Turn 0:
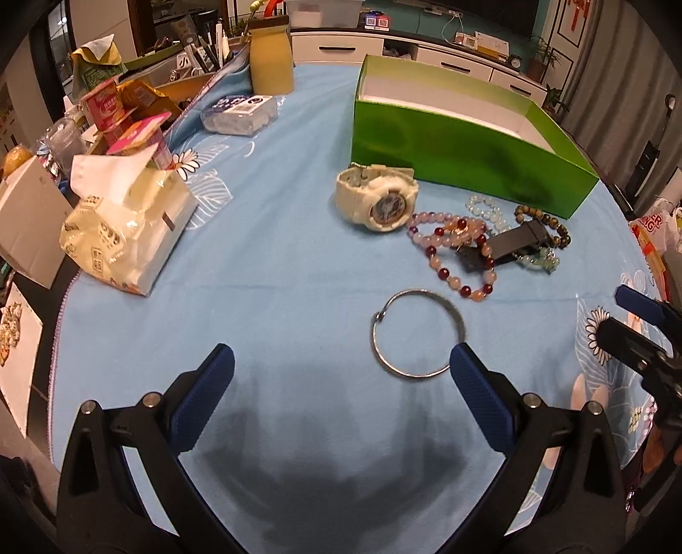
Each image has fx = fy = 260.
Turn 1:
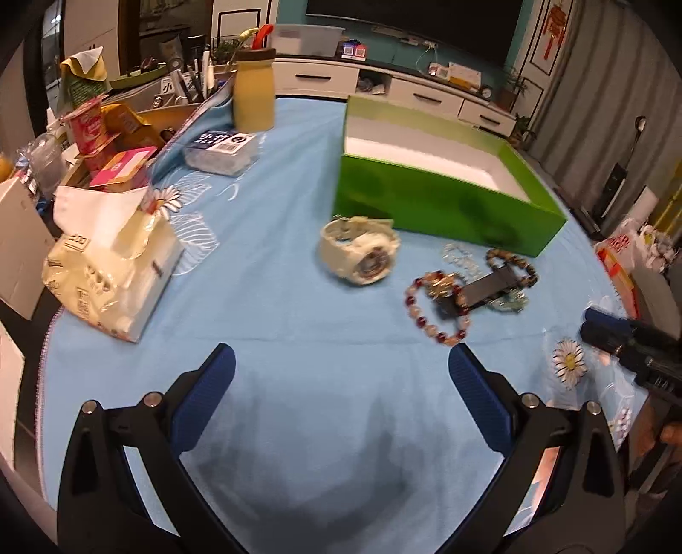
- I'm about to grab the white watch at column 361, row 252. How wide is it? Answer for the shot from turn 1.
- Approximately 6.2cm.
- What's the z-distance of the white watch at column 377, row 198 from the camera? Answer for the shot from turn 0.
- The depth is 17.0cm.
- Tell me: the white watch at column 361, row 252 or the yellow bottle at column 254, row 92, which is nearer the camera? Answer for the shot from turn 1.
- Pretty sure it's the white watch.
